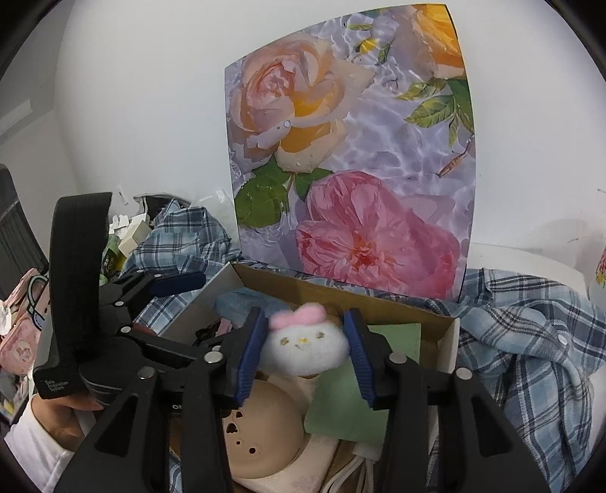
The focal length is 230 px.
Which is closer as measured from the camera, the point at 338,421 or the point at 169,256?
the point at 338,421

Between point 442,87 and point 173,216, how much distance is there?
425 mm

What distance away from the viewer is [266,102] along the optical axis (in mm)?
233

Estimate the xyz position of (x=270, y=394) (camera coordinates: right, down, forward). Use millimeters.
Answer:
(-22, 101, 143)

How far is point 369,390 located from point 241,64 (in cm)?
35.9

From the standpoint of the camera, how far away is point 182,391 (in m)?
0.059

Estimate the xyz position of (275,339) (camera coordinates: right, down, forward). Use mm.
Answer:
(-12, 40, 101)

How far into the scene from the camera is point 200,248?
343 millimetres

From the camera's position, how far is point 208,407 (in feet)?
0.162

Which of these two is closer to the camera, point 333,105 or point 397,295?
point 333,105

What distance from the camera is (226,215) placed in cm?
43.8

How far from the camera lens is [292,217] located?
0.269 m

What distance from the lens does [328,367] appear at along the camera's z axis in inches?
3.84

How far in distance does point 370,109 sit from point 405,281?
0.167 metres

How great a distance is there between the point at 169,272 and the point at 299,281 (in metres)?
0.252

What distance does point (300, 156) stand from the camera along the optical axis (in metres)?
0.235

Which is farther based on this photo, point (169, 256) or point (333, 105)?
point (169, 256)

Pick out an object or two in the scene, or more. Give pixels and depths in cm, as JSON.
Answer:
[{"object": "pink bow", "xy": [310, 314], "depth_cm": 10.6}, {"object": "green sheet", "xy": [344, 401], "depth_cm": 13.2}]
